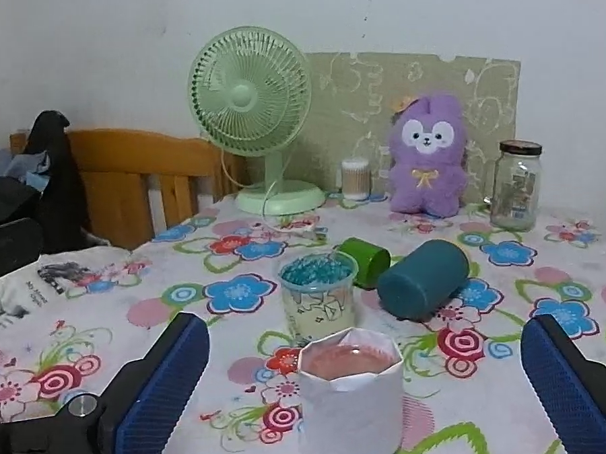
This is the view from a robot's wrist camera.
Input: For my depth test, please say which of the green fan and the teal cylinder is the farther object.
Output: the green fan
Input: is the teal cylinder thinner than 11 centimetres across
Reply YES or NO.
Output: YES
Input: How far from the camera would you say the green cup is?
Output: approximately 46.5 centimetres
